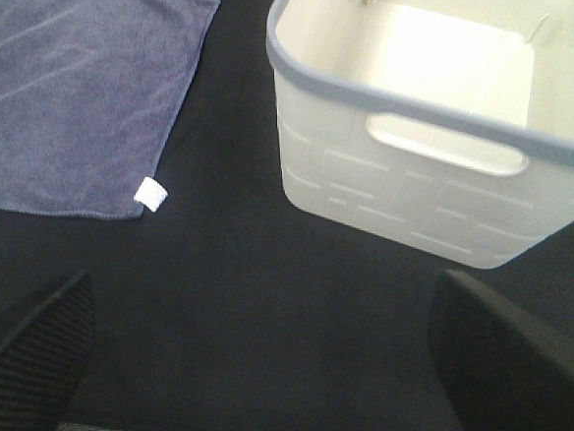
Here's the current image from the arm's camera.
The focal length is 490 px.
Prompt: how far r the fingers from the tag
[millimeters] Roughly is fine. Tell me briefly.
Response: About 363 mm.

